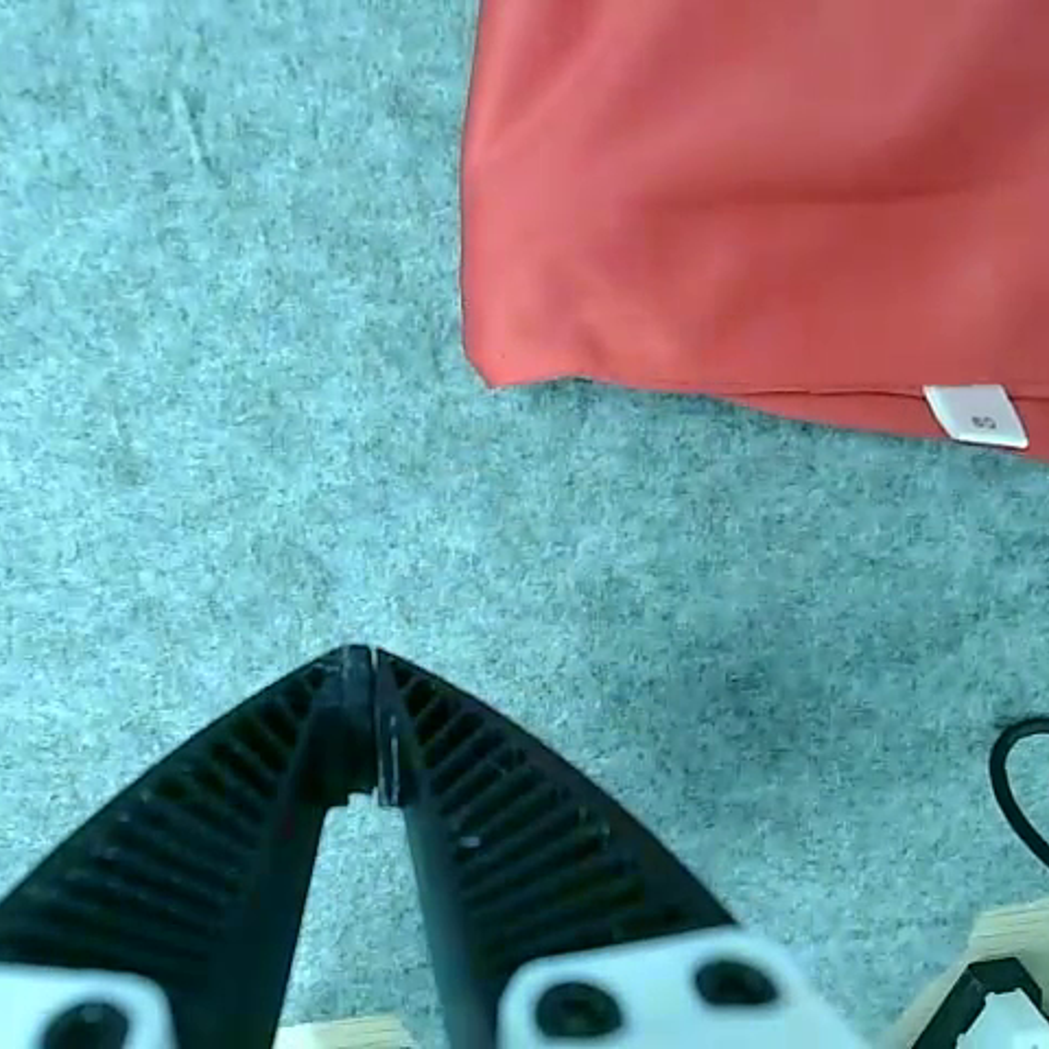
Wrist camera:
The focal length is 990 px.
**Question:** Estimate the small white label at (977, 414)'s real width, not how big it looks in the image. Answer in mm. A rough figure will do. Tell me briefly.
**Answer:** Approximately 18 millimeters.

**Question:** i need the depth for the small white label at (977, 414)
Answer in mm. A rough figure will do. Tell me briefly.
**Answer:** 213 millimeters or so.

